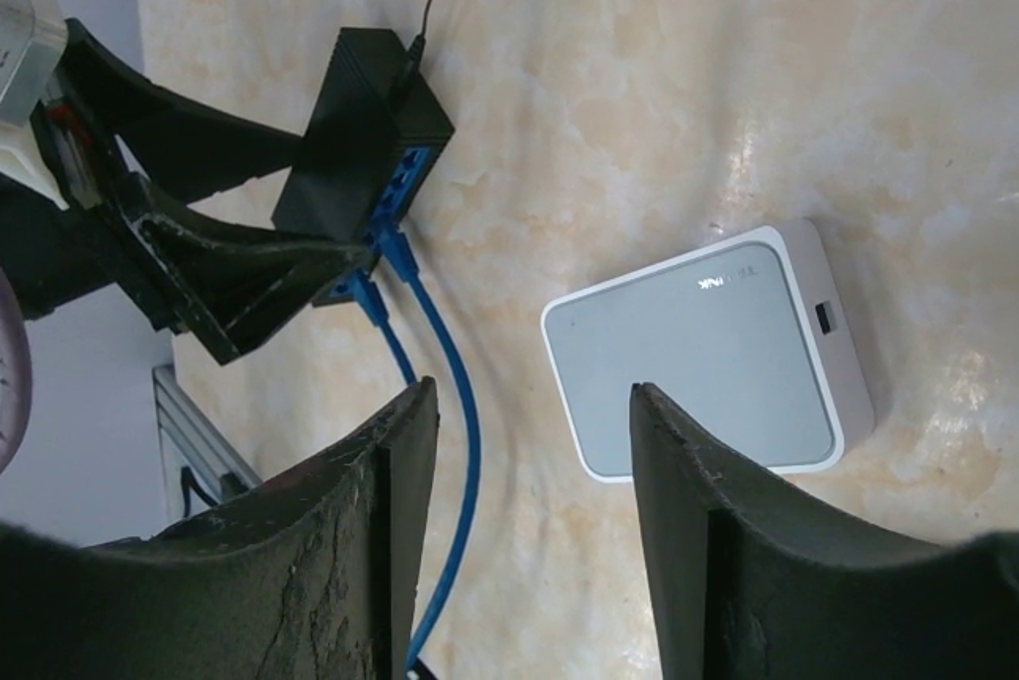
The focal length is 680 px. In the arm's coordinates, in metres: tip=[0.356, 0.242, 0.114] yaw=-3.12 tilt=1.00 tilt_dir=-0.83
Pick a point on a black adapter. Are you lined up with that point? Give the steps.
Black adapter: pixel (380, 128)
Spot straight below the gripper: (720, 342)
Error right in the image ≈ -0.168 m
Error up in the image ≈ 0.069 m
Image right, in the arm's axes = (cos(yaw), sin(yaw)) = (cos(-3.12), sin(-3.12)) = (-1.000, -0.022)
Image up, in the arm's axes = (-sin(yaw), cos(yaw)) = (0.022, -1.000)
Move = error right × image right + error up × image up = -0.168 × (-1.000, -0.022) + 0.069 × (0.022, -1.000) = (0.170, -0.065) m
Goal = tip + move = (0.356, 0.242) + (0.170, -0.065) = (0.526, 0.177) m
Distance to move = √(0.170² + (-0.065)²) = 0.182 m
Lined up (within 0.02 m)? 0.182 ≥ 0.02, so no
